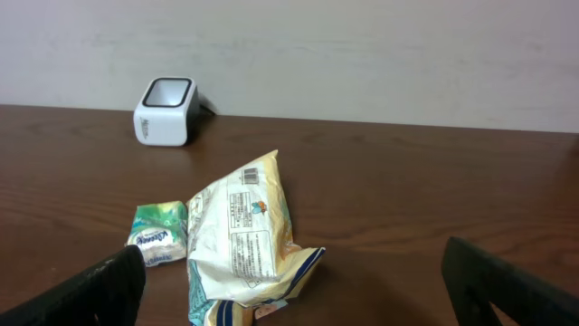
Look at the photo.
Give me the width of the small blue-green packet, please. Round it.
Probably around 5 centimetres.

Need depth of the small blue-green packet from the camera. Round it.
28 centimetres or so.

